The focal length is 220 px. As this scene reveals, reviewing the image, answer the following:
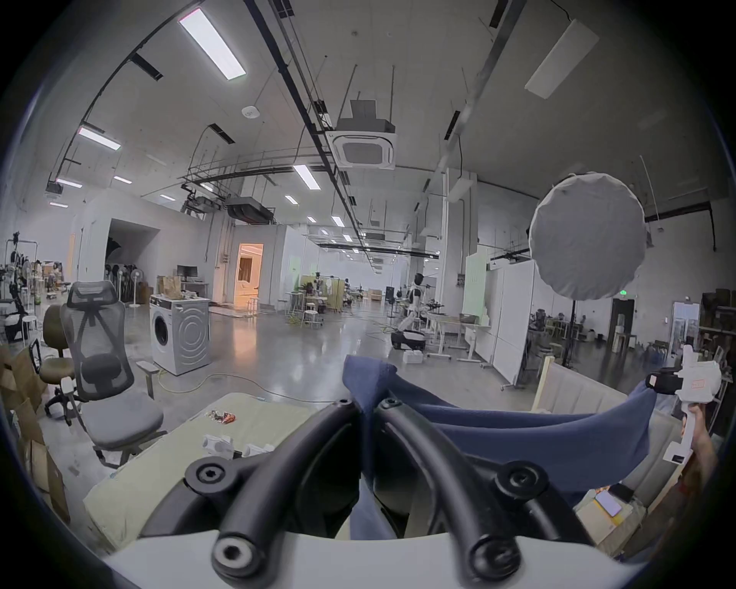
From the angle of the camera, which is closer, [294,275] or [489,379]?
[489,379]

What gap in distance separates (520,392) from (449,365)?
1.385 m

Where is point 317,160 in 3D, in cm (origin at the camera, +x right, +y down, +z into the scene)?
(-122.9, -327.9, 455.8)

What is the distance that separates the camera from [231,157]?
5.276 meters

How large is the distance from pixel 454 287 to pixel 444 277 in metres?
0.397

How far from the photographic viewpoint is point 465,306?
441.8 cm

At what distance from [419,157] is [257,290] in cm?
685.3

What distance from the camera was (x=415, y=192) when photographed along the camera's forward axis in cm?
736.7

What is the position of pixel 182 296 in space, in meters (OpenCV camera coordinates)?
(-2.097, 0.005, 1.889)

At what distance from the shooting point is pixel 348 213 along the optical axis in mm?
7030

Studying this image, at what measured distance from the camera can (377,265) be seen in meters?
7.553

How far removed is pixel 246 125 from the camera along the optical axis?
4.012 m

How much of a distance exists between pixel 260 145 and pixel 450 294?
23.255ft

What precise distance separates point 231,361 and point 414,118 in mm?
6018

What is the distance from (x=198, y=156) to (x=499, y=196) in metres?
10.388

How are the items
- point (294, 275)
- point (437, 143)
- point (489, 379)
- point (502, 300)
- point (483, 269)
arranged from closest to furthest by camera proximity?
point (489, 379)
point (502, 300)
point (483, 269)
point (437, 143)
point (294, 275)

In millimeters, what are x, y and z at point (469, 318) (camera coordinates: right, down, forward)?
(1906, 424, 3781)

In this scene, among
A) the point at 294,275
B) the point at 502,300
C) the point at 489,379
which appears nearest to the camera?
the point at 489,379

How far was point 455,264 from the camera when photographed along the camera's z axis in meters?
5.952

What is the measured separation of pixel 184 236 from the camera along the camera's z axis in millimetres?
5234

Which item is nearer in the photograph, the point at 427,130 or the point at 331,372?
the point at 331,372

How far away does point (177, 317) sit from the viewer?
1.700 meters
